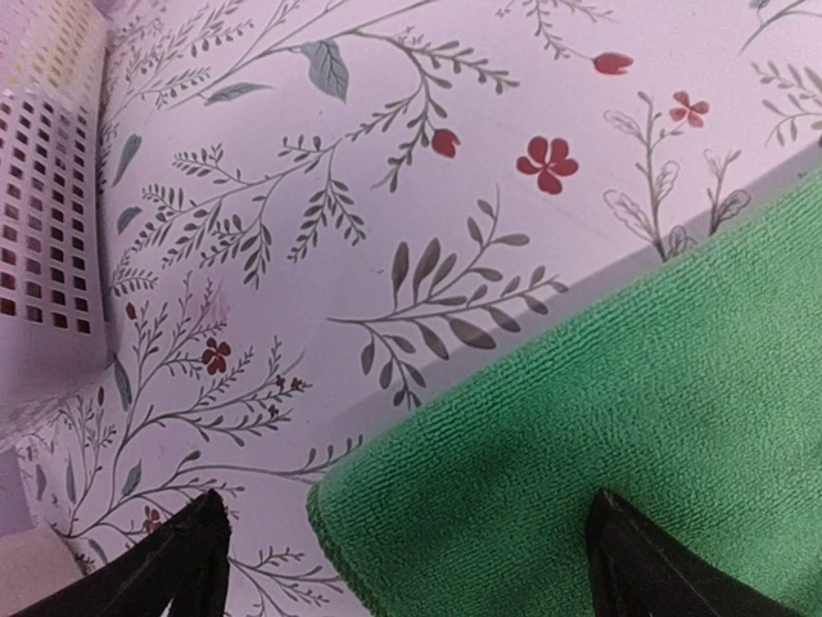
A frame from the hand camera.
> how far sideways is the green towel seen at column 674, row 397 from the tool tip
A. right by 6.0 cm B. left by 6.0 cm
A. right by 6.0 cm
